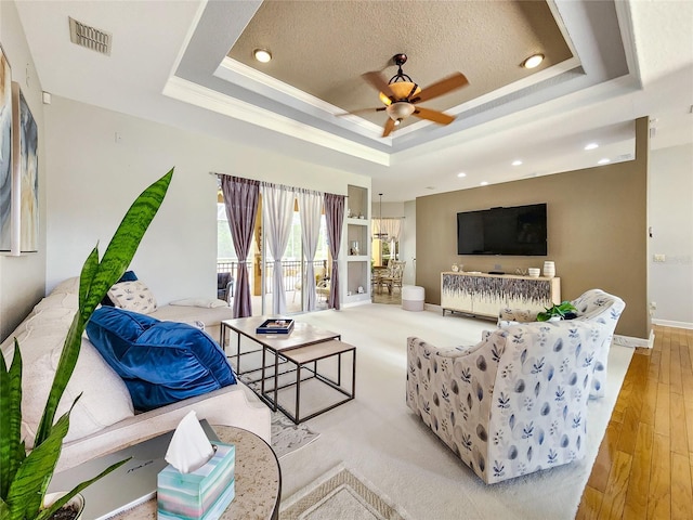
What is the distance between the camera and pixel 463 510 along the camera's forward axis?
1419 mm

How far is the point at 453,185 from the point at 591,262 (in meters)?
3.34

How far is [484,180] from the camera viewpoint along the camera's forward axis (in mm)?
6496

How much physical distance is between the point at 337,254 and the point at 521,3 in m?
4.31

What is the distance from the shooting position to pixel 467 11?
2324 millimetres

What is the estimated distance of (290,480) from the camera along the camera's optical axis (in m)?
1.59

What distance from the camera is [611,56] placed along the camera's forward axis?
8.59ft

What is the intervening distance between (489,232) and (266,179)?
3.95m

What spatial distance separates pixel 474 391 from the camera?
5.07ft

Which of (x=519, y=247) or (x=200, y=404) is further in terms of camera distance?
(x=519, y=247)

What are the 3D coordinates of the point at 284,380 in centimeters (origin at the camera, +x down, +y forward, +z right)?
(111, 275, -57)

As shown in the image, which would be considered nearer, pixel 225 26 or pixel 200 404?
pixel 200 404

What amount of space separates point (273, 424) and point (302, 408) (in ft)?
0.88

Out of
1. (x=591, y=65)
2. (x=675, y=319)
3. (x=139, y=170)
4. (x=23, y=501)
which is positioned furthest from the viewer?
(x=675, y=319)

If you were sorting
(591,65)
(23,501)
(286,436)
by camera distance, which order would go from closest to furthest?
(23,501) < (286,436) < (591,65)

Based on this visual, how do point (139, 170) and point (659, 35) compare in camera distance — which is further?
point (139, 170)

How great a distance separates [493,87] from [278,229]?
11.5ft

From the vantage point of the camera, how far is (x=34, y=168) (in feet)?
7.16

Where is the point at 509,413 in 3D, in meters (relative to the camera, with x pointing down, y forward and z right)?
(0.75, 1.47, 0.80)

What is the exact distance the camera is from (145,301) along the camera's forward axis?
320cm

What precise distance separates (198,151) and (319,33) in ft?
7.94

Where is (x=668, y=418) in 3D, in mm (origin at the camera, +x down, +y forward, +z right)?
(1162, 2193, 2359)

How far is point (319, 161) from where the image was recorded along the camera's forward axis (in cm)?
522
